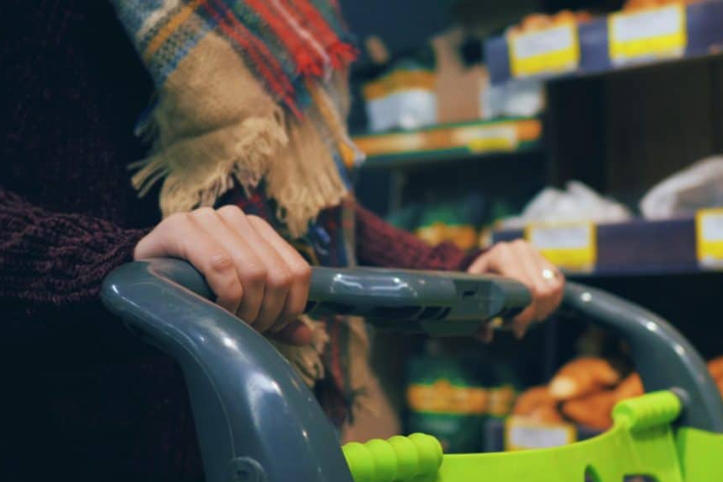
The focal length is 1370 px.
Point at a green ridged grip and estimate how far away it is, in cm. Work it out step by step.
Position in the image: (393, 459)
Opposite edges: (349, 463), (441, 454)
Size in the image = √((441 − 349)² + (463 − 454)²) = 92 px
True size ≈ 8.6 cm
Depth = focal length × true size ÷ size in the image = 1370 × 8.6 ÷ 92 = 128.1 cm
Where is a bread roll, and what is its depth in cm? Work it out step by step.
Position in the image: (582, 378)
Opposite edges: (549, 388), (613, 369)
Size in the image = √((613 − 549)² + (388 − 369)²) = 67 px
True size ≈ 12.3 cm
Depth = focal length × true size ÷ size in the image = 1370 × 12.3 ÷ 67 = 251.5 cm
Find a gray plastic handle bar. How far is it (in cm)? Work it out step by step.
Position in the image: (286, 410)
Opposite edges: (114, 311), (688, 345)
Size in the image = √((688 − 114)² + (345 − 311)²) = 575 px
True size ≈ 50.4 cm
Depth = focal length × true size ÷ size in the image = 1370 × 50.4 ÷ 575 = 120.1 cm
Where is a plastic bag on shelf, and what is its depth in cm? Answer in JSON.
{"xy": [715, 188], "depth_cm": 245.3}
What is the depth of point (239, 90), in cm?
147.6
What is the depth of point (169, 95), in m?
1.447
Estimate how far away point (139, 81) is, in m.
1.486
